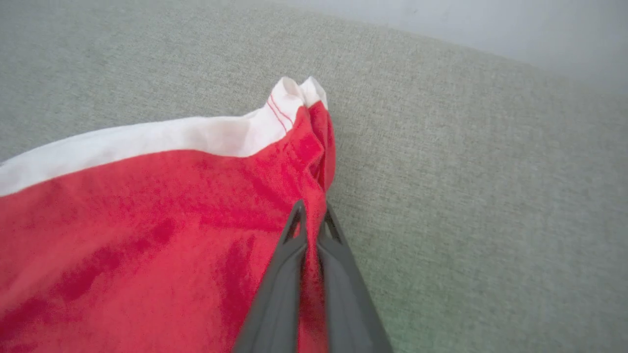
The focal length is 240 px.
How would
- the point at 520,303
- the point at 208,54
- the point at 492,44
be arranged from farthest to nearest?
the point at 492,44 → the point at 208,54 → the point at 520,303

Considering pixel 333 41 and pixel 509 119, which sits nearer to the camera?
pixel 509 119

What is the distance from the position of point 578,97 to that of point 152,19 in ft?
1.080

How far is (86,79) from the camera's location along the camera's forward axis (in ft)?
0.571

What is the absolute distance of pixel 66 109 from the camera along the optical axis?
16.3 cm

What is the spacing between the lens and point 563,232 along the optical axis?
0.418 feet

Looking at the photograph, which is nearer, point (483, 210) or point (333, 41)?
point (483, 210)

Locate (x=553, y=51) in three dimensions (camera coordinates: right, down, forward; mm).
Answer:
(273, -141, 259)

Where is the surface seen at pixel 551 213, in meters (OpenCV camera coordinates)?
(0.131, 0.021, 0.128)

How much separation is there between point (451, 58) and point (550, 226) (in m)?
0.117

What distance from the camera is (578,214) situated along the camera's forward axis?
134 mm

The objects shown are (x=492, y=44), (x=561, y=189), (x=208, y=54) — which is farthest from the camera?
(x=492, y=44)

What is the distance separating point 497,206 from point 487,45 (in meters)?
0.256

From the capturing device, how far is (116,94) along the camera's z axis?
6.60 inches

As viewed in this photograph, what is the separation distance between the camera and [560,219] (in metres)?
0.129

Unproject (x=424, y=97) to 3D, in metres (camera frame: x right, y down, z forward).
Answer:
(0.070, -0.049, 0.150)

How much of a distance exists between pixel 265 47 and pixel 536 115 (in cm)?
18.3

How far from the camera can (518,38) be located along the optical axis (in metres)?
0.261

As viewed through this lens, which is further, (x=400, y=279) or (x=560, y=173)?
(x=560, y=173)

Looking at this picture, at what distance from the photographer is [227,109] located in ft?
0.531

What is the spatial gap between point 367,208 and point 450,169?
0.166ft

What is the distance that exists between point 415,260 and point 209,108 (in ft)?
0.504

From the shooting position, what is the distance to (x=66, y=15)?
8.29 inches
